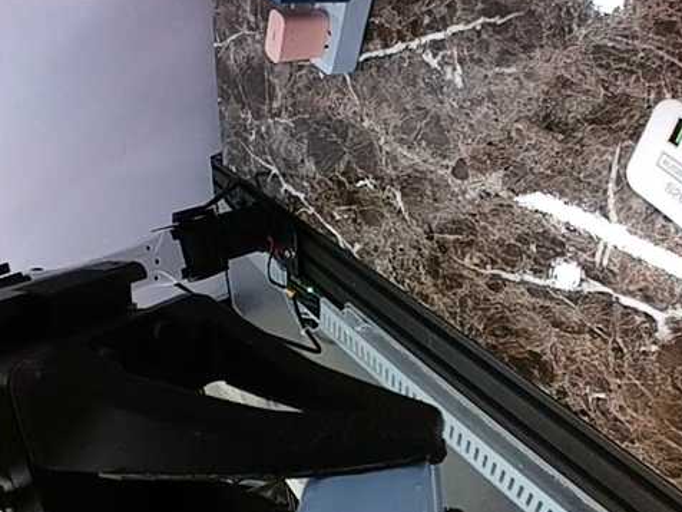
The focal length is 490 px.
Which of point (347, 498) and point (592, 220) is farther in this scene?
point (592, 220)

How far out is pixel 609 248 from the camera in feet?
0.818

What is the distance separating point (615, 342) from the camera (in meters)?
0.259

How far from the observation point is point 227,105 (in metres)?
0.682

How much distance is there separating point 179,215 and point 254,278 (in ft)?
0.712

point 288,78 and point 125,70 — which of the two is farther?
point 125,70

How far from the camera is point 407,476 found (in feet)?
0.271

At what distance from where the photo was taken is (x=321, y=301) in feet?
1.898

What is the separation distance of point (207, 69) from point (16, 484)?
0.739m

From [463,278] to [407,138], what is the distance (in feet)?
0.384

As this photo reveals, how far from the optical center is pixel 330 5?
360 mm

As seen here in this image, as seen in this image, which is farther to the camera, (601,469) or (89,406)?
(601,469)

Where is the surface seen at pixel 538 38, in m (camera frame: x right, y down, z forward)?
(0.112, -0.127, 0.249)

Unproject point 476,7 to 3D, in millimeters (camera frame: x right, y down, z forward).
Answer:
(84, -159, 279)

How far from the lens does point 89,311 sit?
0.361 ft

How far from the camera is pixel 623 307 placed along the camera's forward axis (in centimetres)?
24.9

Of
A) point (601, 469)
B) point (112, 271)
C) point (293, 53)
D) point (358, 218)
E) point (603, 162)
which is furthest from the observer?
point (358, 218)

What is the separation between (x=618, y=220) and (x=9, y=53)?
74.5 cm

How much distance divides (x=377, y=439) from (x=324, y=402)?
0.020 meters

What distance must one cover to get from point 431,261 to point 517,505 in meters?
0.225

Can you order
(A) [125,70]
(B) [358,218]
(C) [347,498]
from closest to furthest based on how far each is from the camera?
(C) [347,498] < (B) [358,218] < (A) [125,70]

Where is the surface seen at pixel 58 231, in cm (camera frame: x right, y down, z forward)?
(-45.3, -4.3, 69.9)

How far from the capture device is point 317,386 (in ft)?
0.338
